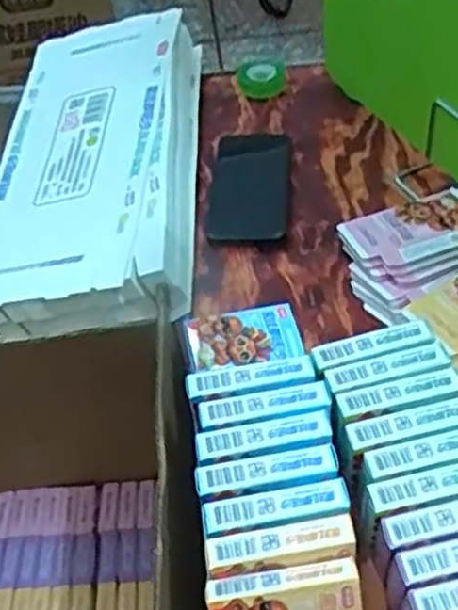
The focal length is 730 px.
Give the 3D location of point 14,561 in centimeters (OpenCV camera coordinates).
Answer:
(-25.7, 30.8, 86.7)

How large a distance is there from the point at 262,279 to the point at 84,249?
16.4cm

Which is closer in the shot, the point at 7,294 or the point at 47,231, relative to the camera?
the point at 7,294

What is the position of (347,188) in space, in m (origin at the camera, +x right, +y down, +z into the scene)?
(0.121, -0.118, 0.754)

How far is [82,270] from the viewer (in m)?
0.66

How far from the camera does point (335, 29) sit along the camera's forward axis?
87.0 centimetres

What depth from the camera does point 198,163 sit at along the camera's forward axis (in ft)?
2.59

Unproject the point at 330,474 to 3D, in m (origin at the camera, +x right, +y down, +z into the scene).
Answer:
(0.066, 0.112, 0.467)

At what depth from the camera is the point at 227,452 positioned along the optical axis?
0.48 meters

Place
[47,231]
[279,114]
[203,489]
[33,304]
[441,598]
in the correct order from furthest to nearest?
[279,114], [47,231], [33,304], [203,489], [441,598]

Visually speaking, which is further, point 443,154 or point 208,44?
point 208,44

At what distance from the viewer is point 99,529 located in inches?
34.51

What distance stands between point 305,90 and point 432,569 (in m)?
0.63

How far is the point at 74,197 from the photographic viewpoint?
754mm

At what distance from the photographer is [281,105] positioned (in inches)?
34.23

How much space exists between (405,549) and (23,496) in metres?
0.63

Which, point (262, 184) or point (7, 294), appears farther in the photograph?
point (262, 184)

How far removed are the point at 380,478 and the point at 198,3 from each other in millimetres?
2095

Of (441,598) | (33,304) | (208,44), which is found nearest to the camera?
(441,598)

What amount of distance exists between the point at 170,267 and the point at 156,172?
128 mm

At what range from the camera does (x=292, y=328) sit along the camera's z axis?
61.3cm

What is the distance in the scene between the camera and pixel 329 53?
889 millimetres

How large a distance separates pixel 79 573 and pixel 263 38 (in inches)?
64.03
